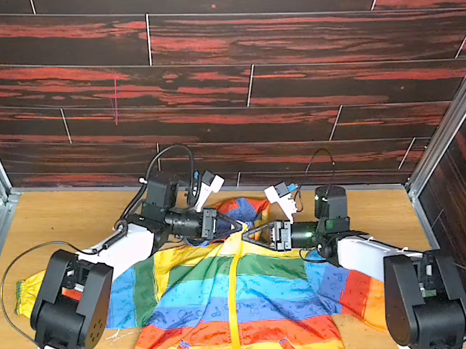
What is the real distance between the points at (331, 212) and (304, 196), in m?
0.080
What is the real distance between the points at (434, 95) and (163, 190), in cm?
71.3
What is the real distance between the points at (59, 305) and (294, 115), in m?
0.746
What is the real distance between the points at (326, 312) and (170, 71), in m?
0.642
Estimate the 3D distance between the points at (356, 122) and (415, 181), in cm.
29.7
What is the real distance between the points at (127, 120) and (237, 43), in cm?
32.4
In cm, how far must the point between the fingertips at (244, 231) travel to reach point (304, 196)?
14.5
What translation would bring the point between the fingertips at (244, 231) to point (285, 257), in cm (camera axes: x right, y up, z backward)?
11.1, -6.3, -10.3
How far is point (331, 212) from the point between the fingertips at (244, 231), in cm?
18.0
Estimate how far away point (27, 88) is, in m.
1.004
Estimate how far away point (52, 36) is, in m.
0.905
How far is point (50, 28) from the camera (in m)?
0.893
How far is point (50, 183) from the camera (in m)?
1.237
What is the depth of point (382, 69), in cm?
98.3
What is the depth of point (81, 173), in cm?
122.6
